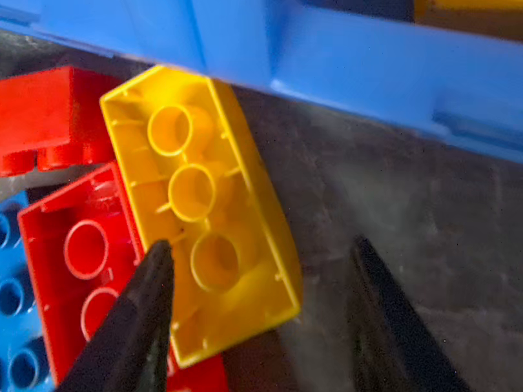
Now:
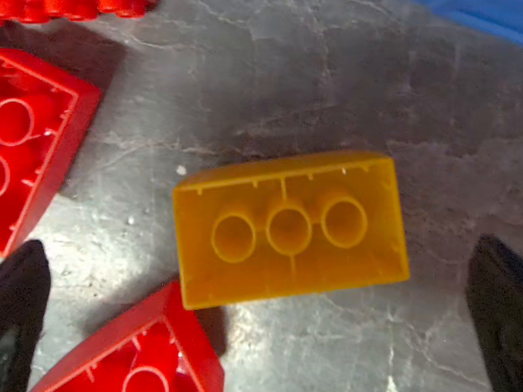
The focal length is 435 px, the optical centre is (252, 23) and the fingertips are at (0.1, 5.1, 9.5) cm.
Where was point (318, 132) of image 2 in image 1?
[321, 295]
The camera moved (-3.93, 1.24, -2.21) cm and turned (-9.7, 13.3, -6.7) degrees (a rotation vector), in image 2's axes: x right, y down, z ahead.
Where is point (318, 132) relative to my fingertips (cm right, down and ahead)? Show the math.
Match in image 1: (321, 295)
Lens distortion: small
Without the rotation = (321, 295) rotated by (9.7, -13.3, 6.7) degrees = (193, 201)
Disparity in x = 193 - 318 = -125 px
Pixels from centre = 193 - 252 = -59 px
Depth = (focal length × move right - pixels from centre × move ahead) / disparity = (435 × (-3.93) - (-59) × (-2.21)) / (-125) = (-1709.55 - 130.39) / (-125) = -1839.94 / (-125) = 14.7 cm
Right of the camera ≈ 2.2 cm
Down from the camera ≈ 3.4 cm
From the fingertips = (right, down, depth) - fingertips = (2.2, 3.4, 14.7) - (0.1, 5.1, 9.5) = (2.1, -1.7, 5.2) cm
Would the fingertips close on that exact spot? no
